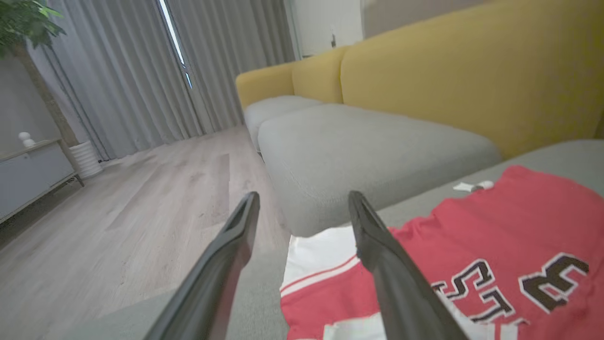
Estimate the distance between the camera and pixel (365, 222). Answer in a sentence.
=> Its depth is about 0.086 m.
Estimate the distance between the camera and pixel (87, 315). Tell me briefly.
=> Estimated at 0.751 m.
Estimate the camera's range to pixel (553, 158). Tell me briefly.
=> Depth: 0.404 m.
Along the viewing direction, how far away is pixel (95, 251)? Answer in a sentence.
=> Pixel (95, 251) sits about 1.100 m away.
What's the depth of pixel (188, 180) in this frame? Answer in a sentence.
=> I'd estimate 1.743 m.
distance from camera to pixel (229, 15)? Answer in a sentence.
=> That's 2.887 m.
Tell me how far it is between pixel (553, 158) and pixel (87, 315). Tell me briefly.
=> 1.353 m or so.
Any idea how far pixel (177, 21) is from pixel (229, 15)? Tell me briefly.
=> ~0.634 m
